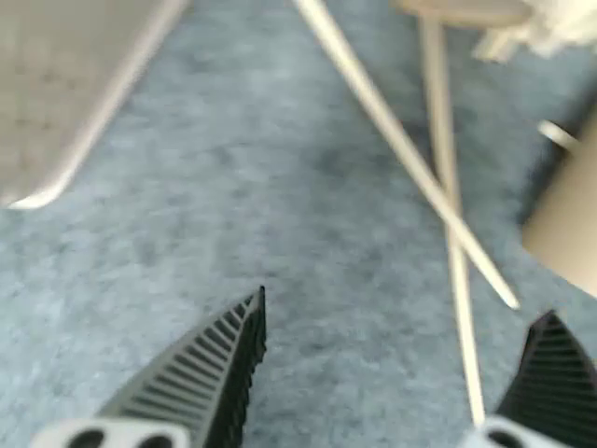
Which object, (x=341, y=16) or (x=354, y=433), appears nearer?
(x=341, y=16)

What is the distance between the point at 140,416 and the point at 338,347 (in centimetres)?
13.2

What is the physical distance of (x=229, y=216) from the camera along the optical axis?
17.1cm

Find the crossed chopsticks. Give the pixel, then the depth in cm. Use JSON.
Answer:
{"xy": [447, 214], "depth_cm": 17.5}

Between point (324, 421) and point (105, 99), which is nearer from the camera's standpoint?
point (105, 99)

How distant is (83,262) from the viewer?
175mm

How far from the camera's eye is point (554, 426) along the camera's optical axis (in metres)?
0.07

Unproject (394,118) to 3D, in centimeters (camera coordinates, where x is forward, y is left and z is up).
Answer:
(16.2, -4.0, 3.9)

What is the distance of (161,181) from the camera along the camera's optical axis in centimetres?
16.5

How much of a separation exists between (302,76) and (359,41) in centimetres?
2.3

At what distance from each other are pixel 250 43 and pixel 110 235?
0.304 ft

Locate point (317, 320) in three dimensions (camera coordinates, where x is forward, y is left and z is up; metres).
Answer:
(0.193, -0.013, -0.046)

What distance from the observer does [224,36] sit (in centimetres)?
14.7

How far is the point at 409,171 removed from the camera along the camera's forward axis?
17.0 centimetres

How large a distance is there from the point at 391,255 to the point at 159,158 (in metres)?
0.10

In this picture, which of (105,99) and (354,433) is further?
(354,433)

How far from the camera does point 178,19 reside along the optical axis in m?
0.15

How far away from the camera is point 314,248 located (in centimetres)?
18.0
